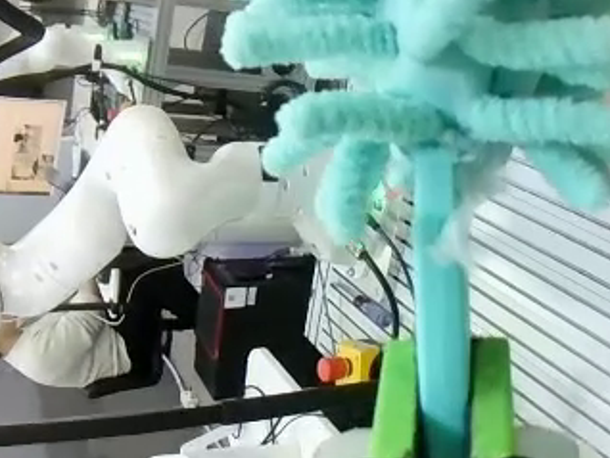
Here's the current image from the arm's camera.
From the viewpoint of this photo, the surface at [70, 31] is 2.25m away.
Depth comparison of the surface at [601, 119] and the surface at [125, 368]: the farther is the surface at [125, 368].
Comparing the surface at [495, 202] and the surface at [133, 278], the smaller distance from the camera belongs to the surface at [495, 202].
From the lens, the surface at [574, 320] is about 0.73m away.
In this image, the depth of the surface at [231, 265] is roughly 2.61m.
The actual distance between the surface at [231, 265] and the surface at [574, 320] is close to 1.96m.
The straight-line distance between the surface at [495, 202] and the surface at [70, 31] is 1.87m.
